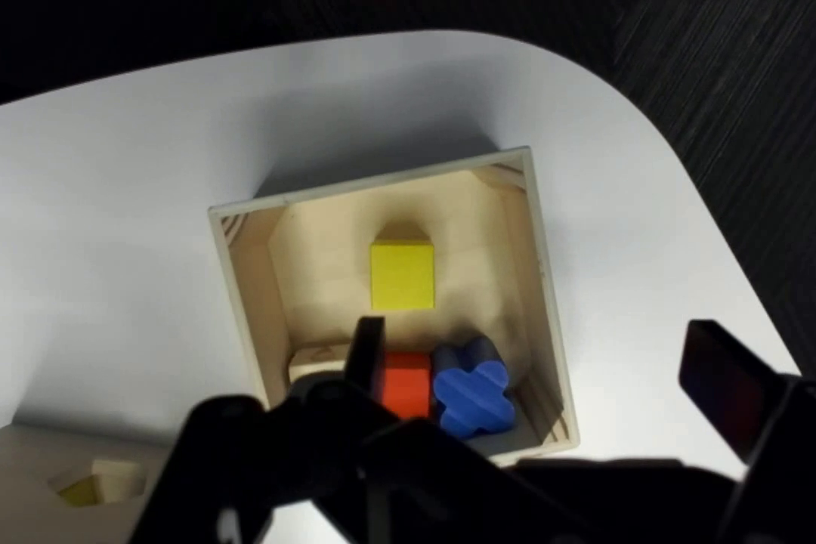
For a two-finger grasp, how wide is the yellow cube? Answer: Just about 3.0 centimeters.
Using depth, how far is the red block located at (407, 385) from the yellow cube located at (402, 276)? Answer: 5.3 centimeters
